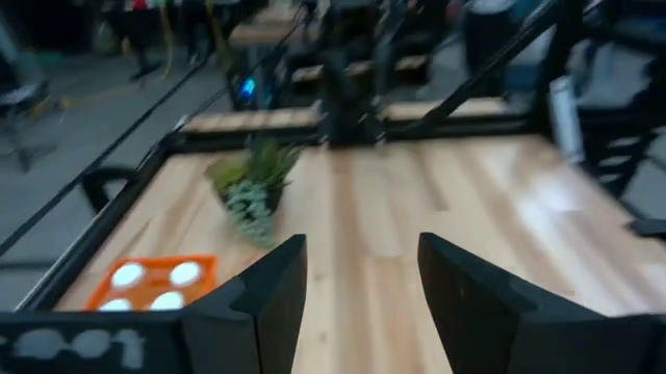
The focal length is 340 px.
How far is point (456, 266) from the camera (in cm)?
7.8
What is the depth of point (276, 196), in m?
0.472
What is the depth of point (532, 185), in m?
0.528
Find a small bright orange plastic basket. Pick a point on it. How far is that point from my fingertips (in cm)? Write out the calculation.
Where the fingertips would meet: at (366, 249), depth ~ 11.0 cm
Small bright orange plastic basket: at (153, 285), depth ~ 33.6 cm
Forward = object depth - fingertip depth = 33.6 - 11.0 = 22.6 cm
Right of the fingertips ~ -19.3 cm
Down from the fingertips ~ 7.6 cm
Distance = sqrt(forward**2 + right**2 + down**2) = sqrt(22.6**2 + (-19.3)**2 + 7.6**2) = 30.7 cm
